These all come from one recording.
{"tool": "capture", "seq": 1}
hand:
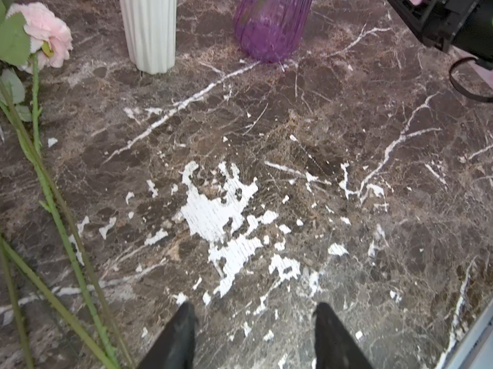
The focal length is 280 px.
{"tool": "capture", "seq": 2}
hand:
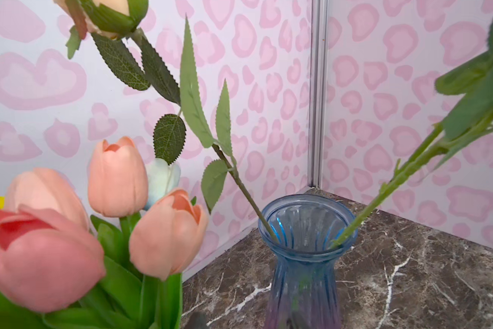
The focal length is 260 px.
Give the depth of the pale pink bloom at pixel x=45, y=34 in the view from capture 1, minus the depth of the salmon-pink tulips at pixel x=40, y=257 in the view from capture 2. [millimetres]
220 mm
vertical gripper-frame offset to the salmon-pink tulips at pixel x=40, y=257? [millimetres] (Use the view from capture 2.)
Up 26 mm
